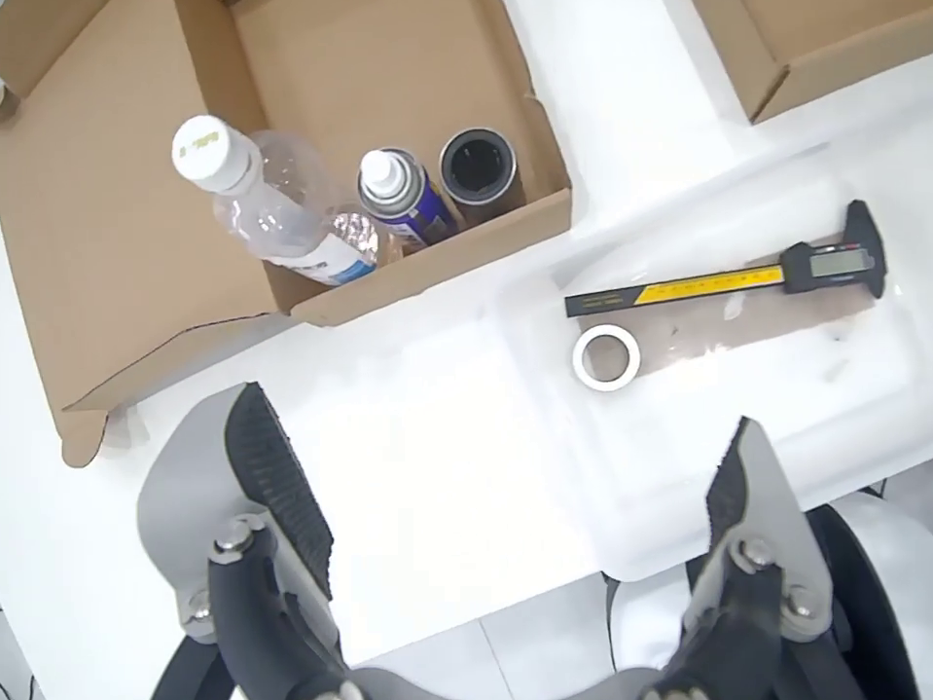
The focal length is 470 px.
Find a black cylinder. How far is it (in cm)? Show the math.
Pixel: (482, 183)
Endpoints: (463, 132), (497, 216)
Span in the image = √((497 − 463)² + (216 − 132)²) = 91 px
True span ≈ 5.6 cm
Distance = focal length × true span / span in the image = 470 × 5.6 / 91 = 28.9 cm
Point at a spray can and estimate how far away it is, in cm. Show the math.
Pixel: (395, 190)
Endpoints: (374, 216), (430, 181)
Span in the image = √((430 − 374)² + (216 − 181)²) = 66 px
True span ≈ 4.0 cm
Distance = focal length × true span / span in the image = 470 × 4.0 / 66 = 28.5 cm
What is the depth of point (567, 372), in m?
0.37
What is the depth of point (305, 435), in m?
0.39
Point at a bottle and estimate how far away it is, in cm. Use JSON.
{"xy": [278, 201], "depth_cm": 23.3}
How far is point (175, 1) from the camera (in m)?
0.32
